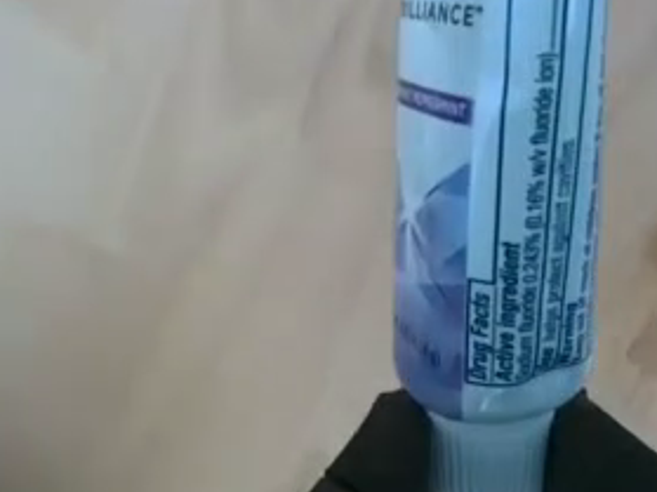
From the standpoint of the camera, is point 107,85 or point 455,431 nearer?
point 455,431

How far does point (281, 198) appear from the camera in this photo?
17.9 cm

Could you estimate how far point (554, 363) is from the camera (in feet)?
0.268

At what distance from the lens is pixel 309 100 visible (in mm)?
174

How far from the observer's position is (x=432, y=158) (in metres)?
0.081

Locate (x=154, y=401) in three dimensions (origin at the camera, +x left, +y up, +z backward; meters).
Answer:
(0.042, -0.039, -0.193)

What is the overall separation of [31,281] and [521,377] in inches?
5.79

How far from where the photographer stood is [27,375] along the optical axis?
199 mm

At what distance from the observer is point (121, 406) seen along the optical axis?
0.195 metres

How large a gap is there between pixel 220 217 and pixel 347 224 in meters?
0.030

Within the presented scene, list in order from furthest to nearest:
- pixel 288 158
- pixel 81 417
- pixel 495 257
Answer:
1. pixel 81 417
2. pixel 288 158
3. pixel 495 257

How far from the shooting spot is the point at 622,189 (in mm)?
162

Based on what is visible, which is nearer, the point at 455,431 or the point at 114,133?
the point at 455,431

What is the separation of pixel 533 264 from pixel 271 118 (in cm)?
10.8

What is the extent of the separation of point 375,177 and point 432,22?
0.094 meters

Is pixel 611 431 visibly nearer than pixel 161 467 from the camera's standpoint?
Yes

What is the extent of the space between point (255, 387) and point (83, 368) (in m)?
0.044

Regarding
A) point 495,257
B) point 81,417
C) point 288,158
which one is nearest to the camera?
point 495,257

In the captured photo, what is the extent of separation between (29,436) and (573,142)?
0.171 m

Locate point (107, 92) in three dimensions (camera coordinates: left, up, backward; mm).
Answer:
(50, 35, -184)

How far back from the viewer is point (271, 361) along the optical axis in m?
0.185

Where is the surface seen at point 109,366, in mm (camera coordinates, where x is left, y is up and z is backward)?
(53, -30, -194)

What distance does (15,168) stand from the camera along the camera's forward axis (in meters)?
0.192
